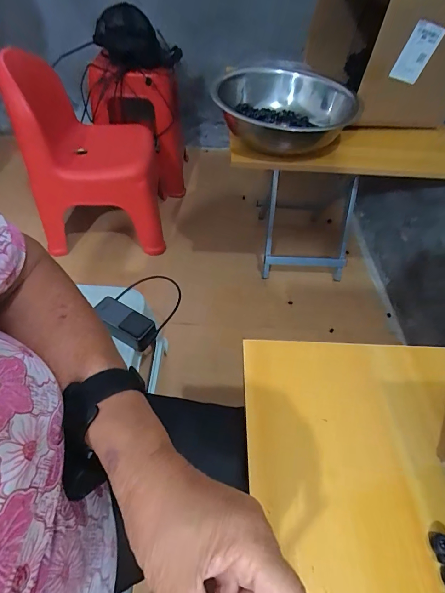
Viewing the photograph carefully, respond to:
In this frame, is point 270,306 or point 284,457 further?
point 270,306

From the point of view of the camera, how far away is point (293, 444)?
14.06 inches

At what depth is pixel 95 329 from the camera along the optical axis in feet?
0.93

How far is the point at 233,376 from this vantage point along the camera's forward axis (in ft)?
3.27

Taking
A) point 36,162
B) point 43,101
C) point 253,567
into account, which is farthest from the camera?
point 43,101

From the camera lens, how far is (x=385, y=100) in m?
0.86

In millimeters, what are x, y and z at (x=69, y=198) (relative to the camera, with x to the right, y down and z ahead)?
(-462, -296, 1013)

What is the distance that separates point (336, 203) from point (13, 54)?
1.18 metres

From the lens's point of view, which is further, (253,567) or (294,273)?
(294,273)

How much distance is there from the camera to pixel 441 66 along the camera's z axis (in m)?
0.82

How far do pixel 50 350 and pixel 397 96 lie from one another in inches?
40.00

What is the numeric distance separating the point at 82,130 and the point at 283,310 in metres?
0.92

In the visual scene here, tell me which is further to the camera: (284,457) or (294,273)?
(294,273)

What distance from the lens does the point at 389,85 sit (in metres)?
0.84

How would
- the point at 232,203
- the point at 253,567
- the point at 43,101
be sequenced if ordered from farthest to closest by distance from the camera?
the point at 232,203 > the point at 43,101 > the point at 253,567

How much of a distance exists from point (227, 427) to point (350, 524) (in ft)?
0.54

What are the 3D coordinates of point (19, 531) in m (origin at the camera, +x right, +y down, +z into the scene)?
(-0.113, 0.131, 0.187)

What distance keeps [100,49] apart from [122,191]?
1.440ft

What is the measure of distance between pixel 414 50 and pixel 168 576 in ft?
3.47

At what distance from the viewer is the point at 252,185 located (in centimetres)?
148.9

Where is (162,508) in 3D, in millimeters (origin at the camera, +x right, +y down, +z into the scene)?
(-36, 129, 204)

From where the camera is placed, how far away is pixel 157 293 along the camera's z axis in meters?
1.00

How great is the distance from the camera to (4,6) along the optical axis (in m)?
1.17
